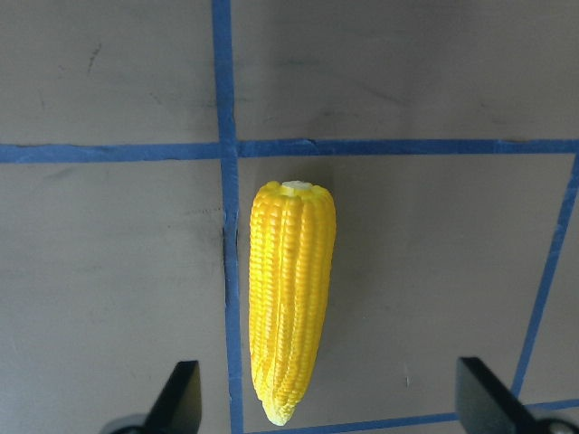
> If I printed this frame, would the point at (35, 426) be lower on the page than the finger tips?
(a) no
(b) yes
b
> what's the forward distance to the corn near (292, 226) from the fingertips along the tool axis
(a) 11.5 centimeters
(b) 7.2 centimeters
b
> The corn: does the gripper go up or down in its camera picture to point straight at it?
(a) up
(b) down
a
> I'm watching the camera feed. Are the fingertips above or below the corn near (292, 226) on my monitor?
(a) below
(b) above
a
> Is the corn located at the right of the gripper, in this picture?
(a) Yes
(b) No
b
